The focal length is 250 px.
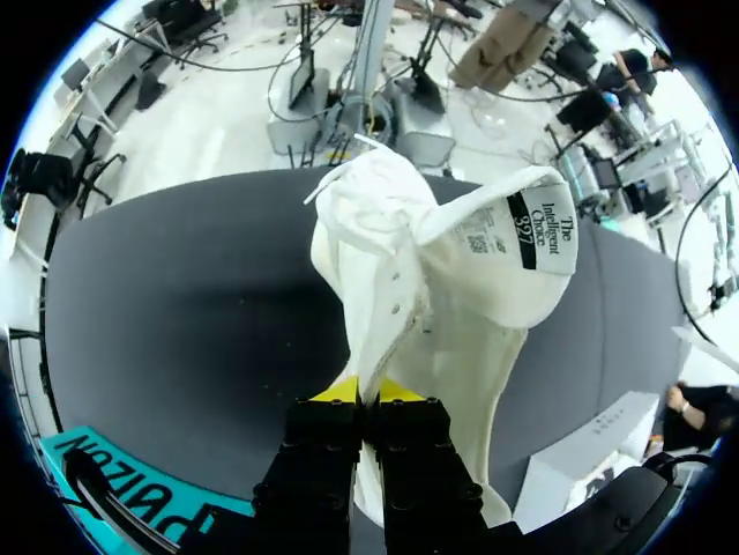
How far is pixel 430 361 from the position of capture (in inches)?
6.01

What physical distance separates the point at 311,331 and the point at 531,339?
26.4 cm

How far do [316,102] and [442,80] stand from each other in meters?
1.288

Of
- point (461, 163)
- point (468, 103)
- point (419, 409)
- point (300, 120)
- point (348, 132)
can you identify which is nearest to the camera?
point (419, 409)

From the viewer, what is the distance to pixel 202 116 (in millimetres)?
1079

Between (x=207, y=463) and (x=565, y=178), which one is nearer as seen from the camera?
(x=207, y=463)

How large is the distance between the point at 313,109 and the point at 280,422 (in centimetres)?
99.0

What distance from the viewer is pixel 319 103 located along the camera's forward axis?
0.763 meters

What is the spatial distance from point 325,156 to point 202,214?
873 millimetres

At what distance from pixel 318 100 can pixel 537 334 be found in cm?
104.6

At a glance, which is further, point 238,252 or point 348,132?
point 348,132

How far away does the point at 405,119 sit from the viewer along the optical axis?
0.814 meters

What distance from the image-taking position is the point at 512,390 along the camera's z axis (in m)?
0.242

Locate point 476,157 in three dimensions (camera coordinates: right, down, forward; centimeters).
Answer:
(63.1, -75.0, 121.9)

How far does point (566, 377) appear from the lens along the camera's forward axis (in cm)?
25.4

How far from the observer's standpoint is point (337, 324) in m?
0.231

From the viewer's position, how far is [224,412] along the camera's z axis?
200 mm

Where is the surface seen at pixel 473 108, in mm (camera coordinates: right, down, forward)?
(755, -1279, 1321)

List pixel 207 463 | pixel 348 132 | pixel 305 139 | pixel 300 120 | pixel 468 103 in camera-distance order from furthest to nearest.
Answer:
pixel 468 103 → pixel 348 132 → pixel 305 139 → pixel 300 120 → pixel 207 463

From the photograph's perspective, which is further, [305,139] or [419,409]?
[305,139]

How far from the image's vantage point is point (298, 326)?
0.744ft

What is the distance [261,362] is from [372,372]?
16.0 centimetres

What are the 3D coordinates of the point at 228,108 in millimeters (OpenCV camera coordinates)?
(-955, -1177, 1108)
